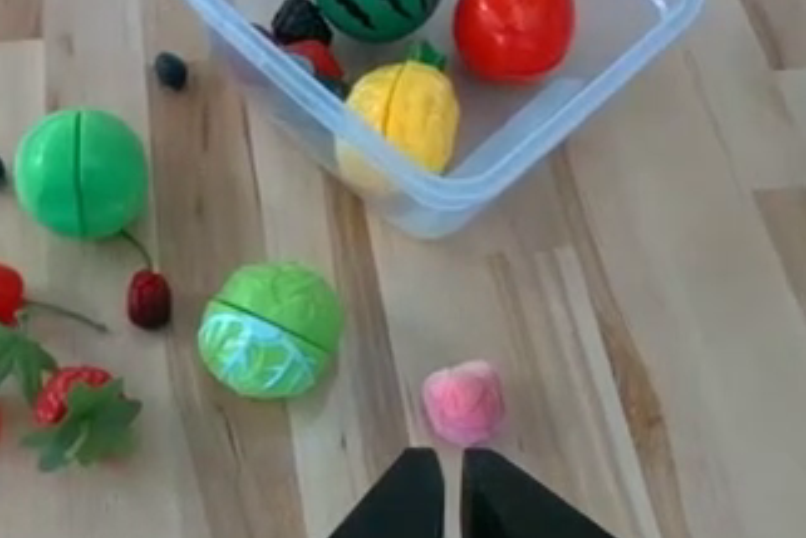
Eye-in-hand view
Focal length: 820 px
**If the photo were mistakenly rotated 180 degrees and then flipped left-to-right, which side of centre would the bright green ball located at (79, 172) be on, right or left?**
left

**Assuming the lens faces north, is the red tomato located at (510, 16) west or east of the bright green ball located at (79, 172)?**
east

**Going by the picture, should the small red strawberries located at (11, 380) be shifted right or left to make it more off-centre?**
left

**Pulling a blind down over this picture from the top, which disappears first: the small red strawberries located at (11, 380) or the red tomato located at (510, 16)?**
the red tomato

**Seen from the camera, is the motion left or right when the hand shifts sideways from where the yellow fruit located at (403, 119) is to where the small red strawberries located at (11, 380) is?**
left

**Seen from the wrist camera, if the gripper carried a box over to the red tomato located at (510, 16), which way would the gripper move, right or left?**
right

